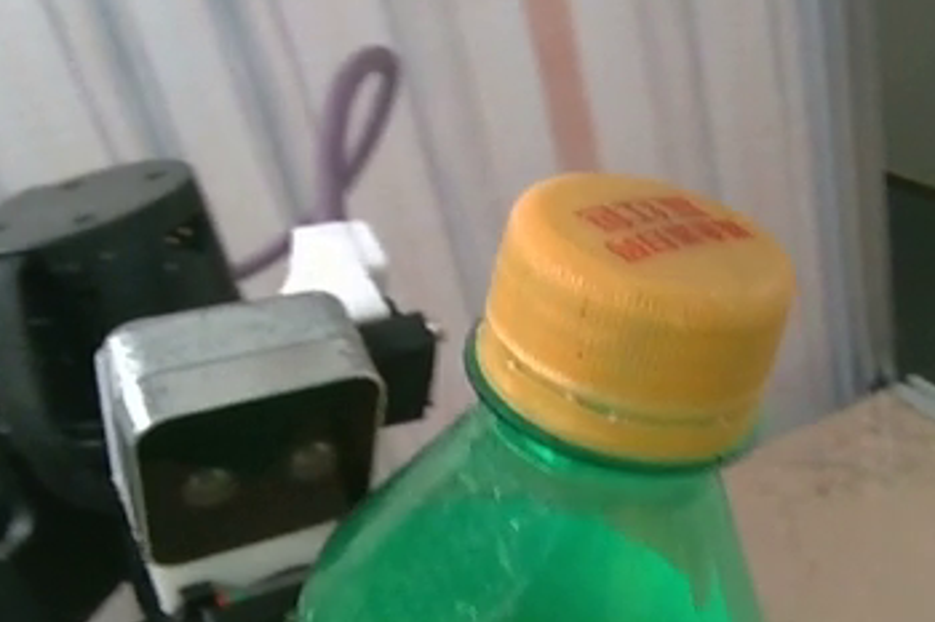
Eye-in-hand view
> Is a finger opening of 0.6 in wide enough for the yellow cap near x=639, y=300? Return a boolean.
false
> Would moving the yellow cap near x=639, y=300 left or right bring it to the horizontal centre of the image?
left
